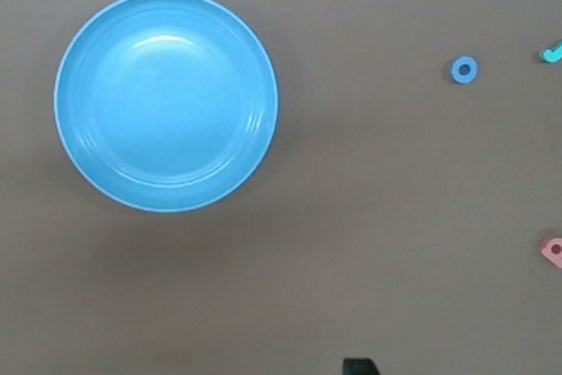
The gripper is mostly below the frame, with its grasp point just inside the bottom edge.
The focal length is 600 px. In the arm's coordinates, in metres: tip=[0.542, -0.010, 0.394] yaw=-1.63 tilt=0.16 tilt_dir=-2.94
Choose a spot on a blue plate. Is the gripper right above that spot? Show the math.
Blue plate: at (165, 86)
Going straight down, the gripper lands at: (176, 112)
Gap right in the picture ~ -0.010 m
Gap up in the picture ~ 0.024 m
Picture right, in the arm's axes = (cos(yaw), sin(yaw)) = (cos(-1.63), sin(-1.63)) = (-0.059, -0.998)
Picture up, in the arm's axes = (-sin(yaw), cos(yaw)) = (0.998, -0.059)
Move = gap right * picture right + gap up * picture up = -0.010 * (-0.059, -0.998) + 0.024 * (0.998, -0.059) = (0.025, 0.009) m
Target = tip + move = (0.542, -0.010) + (0.025, 0.009) = (0.567, -0.001) m
Length of the move = sqrt(0.025**2 + 0.009**2) = 0.027 m
Lined up (within 0.02 m)? 0.027 >= 0.02, so no
